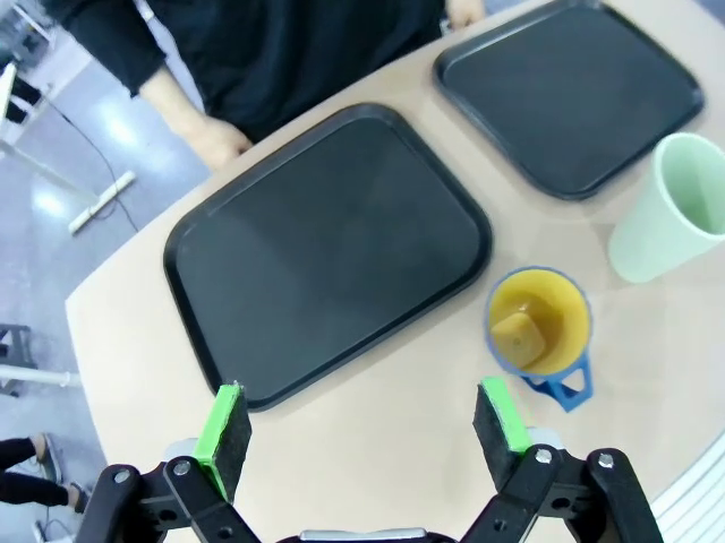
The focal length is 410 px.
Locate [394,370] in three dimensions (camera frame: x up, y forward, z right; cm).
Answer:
(-9.0, 39.1, 3.2)

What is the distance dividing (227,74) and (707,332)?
64.6 centimetres

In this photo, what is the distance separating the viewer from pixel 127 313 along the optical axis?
1.593ft

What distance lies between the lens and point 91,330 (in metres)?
0.495

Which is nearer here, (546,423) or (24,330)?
(546,423)

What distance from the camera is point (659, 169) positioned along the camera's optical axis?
229 mm

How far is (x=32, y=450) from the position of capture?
4.558 feet

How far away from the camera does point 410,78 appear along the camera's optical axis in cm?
48.3

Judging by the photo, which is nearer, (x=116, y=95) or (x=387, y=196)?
(x=387, y=196)

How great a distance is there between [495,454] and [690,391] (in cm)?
36.9

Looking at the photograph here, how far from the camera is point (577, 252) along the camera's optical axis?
38.2cm

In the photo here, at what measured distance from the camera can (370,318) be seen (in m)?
0.407

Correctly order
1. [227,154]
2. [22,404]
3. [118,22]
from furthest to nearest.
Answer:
[22,404], [227,154], [118,22]

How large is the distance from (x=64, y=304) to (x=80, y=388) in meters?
0.450

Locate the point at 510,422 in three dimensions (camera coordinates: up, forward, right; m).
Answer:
(-0.040, 0.104, 0.041)

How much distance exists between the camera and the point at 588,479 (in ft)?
0.265

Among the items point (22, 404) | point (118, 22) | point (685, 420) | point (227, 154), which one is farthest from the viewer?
point (22, 404)

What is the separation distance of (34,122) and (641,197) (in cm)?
360.4

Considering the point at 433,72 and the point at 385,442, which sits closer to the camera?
the point at 385,442

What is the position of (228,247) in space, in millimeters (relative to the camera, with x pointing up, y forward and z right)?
(37, 469, -159)

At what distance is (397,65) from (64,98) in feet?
9.809

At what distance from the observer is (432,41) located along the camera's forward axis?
526mm

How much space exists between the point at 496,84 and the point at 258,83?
29.9cm
